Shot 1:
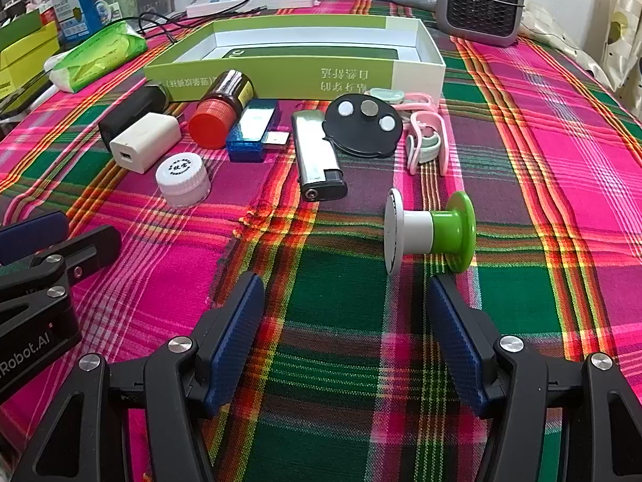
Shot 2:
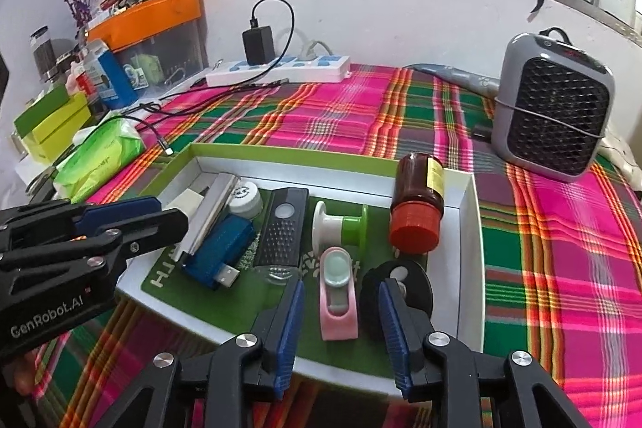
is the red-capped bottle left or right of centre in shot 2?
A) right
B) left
A
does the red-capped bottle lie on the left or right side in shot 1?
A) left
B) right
A
